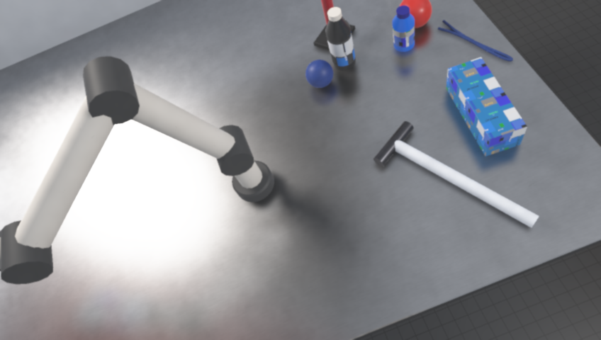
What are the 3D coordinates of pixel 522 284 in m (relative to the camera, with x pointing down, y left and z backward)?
(0.396, -0.768, -1.536)

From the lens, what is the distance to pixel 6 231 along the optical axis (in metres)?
0.669

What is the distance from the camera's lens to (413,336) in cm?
153.4

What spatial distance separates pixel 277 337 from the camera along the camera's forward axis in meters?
0.828

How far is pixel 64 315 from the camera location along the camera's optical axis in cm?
95.0

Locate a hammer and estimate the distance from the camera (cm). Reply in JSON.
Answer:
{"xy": [450, 175], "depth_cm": 87.9}

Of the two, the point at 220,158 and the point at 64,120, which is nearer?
the point at 220,158

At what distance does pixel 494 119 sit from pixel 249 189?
515 millimetres

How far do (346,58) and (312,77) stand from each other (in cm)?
9.8

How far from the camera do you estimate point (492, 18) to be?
6.951ft

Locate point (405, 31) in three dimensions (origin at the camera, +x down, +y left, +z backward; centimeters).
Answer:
(-32.0, -24.2, -102.7)

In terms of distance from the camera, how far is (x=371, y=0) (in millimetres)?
1194

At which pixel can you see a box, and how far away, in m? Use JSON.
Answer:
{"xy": [485, 107], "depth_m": 0.884}

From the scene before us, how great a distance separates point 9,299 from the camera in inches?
39.36

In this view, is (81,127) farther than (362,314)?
No

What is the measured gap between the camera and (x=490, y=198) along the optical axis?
840 mm

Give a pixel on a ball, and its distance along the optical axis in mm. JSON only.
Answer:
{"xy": [319, 74], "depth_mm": 1035}

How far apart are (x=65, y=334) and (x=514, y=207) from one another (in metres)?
0.933

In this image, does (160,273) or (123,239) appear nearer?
(160,273)

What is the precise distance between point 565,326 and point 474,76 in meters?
1.011
